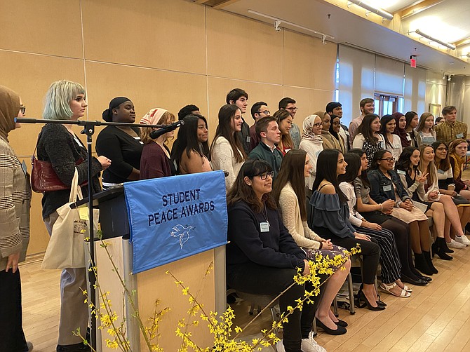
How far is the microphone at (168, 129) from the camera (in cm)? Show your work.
Opposite edges: (149, 137), (183, 121)
Physical size across the line of sight ≈ 18.3 cm
Apparent size = sqrt((183 - 149)^2 + (137 - 121)^2) = 38 px
Focal length ≈ 370 px
Depth = focal length * physical size / apparent size = 370 * 18.3 / 38 = 178.2 cm
